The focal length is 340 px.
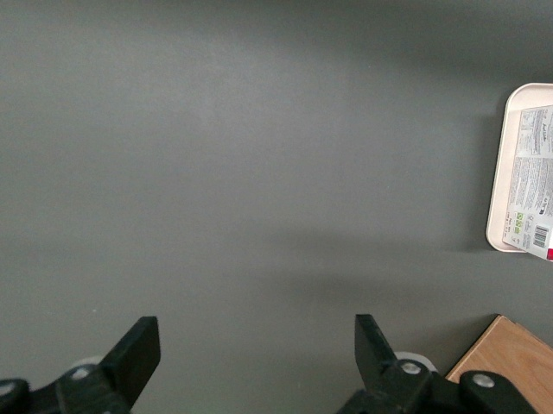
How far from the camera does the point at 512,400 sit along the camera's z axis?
88 millimetres

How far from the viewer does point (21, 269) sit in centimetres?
57.3

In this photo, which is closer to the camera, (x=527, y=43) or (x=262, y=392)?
(x=527, y=43)

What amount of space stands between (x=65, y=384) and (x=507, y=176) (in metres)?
0.619

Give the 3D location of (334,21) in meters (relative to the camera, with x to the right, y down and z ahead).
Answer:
(0.083, -0.282, 0.494)

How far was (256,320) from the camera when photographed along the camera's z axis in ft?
1.923

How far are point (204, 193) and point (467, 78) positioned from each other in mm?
446

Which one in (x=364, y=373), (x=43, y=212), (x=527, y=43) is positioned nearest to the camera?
(x=364, y=373)

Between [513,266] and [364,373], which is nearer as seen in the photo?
[364,373]

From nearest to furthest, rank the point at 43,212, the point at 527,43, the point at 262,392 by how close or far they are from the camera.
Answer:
the point at 527,43, the point at 43,212, the point at 262,392

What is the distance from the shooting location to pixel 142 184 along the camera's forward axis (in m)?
0.543

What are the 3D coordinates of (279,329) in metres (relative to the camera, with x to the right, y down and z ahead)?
(0.001, 0.207, 0.588)

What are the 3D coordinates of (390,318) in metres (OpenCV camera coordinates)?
(0.194, 0.187, 0.582)

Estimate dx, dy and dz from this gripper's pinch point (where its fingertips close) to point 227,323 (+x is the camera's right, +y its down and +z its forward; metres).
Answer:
(-0.078, 0.144, 0.424)

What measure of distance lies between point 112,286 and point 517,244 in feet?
2.183

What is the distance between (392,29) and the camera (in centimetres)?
49.5

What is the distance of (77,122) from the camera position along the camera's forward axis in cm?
52.5

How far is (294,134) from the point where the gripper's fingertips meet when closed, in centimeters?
40.3

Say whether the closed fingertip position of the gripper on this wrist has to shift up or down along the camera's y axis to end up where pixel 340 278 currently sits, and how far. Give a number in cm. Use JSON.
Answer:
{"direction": "down", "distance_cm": 6.1}

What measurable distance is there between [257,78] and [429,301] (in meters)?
0.469

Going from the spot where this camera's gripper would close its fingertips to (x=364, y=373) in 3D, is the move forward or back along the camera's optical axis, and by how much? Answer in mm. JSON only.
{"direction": "back", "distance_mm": 32}

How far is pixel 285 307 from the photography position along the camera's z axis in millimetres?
581

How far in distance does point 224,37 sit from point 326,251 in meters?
0.370

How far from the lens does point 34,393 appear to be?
0.337 ft

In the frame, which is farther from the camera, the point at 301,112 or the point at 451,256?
the point at 451,256

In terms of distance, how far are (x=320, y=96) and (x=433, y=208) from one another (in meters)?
0.257

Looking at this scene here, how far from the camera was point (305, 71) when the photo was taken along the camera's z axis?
50.7cm
